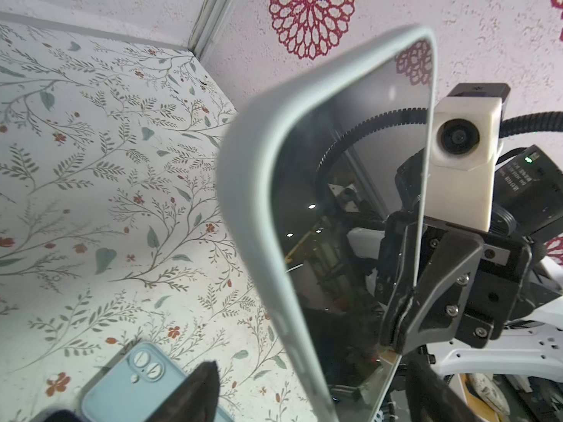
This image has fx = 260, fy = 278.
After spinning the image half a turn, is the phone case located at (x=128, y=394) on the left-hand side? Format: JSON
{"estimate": "no"}

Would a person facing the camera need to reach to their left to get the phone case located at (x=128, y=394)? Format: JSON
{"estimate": "no"}

